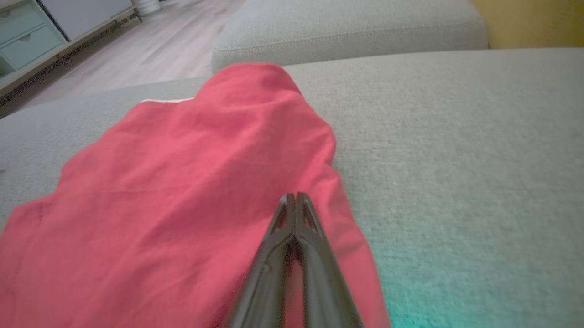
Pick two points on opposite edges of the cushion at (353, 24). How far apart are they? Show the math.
True span ≈ 50.4 cm
Opposite edges: (219, 36), (478, 14)
Apparent span = sqrt((478 - 219)^2 + (36 - 14)^2) = 260 px
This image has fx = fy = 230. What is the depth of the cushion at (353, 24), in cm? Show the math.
Depth = focal length * true span / apparent span = 230 * 50.4 / 260 = 44.6 cm
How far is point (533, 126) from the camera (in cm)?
13.8
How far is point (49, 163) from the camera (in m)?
0.20
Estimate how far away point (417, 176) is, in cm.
12.5
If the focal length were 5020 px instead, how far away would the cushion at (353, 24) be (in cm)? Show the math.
Depth = focal length * true span / apparent span = 5020 * 50.4 / 260 = 973.1 cm
